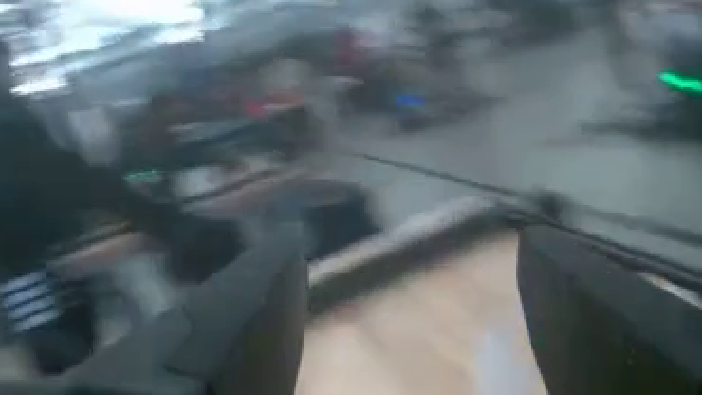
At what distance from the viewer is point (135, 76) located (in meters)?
3.642

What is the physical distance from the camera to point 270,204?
2.124 metres

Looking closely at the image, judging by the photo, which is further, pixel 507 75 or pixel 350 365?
pixel 507 75

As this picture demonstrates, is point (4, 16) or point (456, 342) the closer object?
point (456, 342)

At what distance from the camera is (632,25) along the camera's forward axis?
3547 mm

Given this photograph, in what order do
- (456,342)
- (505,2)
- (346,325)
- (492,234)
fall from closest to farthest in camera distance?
(456,342) < (346,325) < (492,234) < (505,2)

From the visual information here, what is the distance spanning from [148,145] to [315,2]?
1.362 meters

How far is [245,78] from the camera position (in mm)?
3847

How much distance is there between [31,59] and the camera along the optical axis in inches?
135.70

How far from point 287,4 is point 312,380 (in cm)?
354.5

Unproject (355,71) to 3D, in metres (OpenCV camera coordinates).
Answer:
(0.032, -0.832, 4.040)

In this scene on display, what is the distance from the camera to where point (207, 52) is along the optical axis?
3758 millimetres

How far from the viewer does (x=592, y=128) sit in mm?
3749

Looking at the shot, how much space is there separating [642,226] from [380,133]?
1809mm

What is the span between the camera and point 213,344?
0.211 feet

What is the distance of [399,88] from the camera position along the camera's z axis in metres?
4.079

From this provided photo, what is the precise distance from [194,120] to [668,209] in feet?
8.710

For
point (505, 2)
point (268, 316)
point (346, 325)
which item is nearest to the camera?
point (268, 316)

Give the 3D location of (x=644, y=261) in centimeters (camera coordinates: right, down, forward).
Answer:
(26.4, 5.7, 55.5)

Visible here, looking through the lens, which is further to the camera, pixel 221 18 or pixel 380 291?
pixel 221 18

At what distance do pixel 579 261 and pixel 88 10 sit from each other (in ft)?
12.857

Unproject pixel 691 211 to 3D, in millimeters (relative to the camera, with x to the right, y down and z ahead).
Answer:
(1536, 64, 2758)

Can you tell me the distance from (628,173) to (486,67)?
1.142 metres
